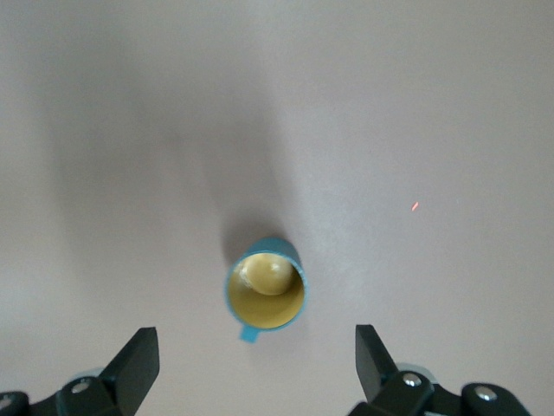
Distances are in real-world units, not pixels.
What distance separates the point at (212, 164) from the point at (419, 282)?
29.0 centimetres
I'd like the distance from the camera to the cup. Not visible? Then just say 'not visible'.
41.2 centimetres
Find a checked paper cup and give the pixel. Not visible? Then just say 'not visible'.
not visible
